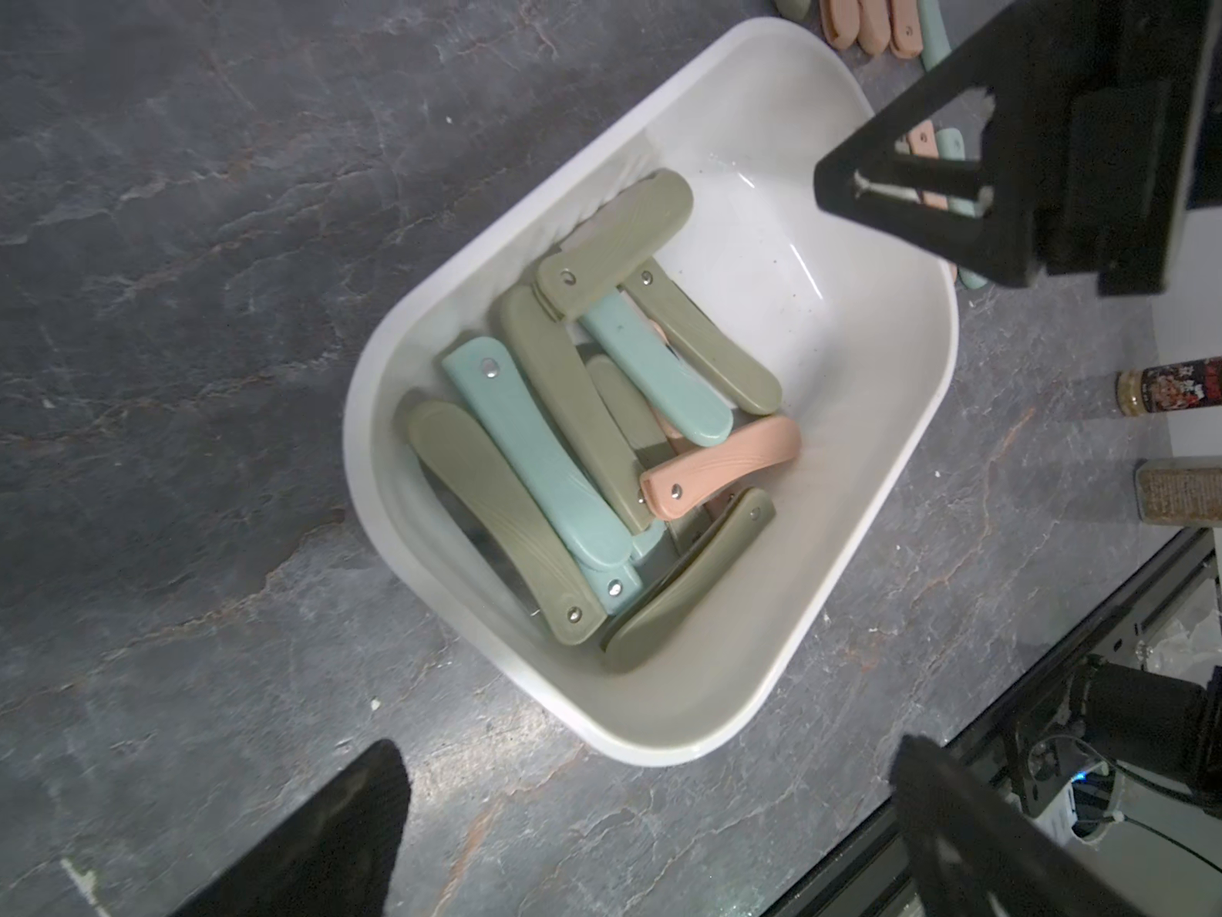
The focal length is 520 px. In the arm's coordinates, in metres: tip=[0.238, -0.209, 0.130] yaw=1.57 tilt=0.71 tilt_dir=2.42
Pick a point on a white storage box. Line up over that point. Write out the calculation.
White storage box: pixel (840, 306)
Where the gripper would land: (545, 668)
Error right in the image ≈ 0.183 m
Error up in the image ≈ 0.141 m
Image right, in the arm's axes = (cos(yaw), sin(yaw)) = (cos(1.57), sin(1.57)) = (0.001, 1.000)
Image up, in the arm's axes = (-sin(yaw), cos(yaw)) = (-1.000, 0.001)
Move = error right × image right + error up × image up = 0.183 × (0.001, 1.000) + 0.141 × (-1.000, 0.001) = (-0.141, 0.183) m
Goal = tip + move = (0.238, -0.209) + (-0.141, 0.183) = (0.097, -0.026) m
Distance to move = √((-0.141)² + 0.183²) = 0.231 m
Already lined up (within 0.02 m)? 0.231 ≥ 0.02, so no
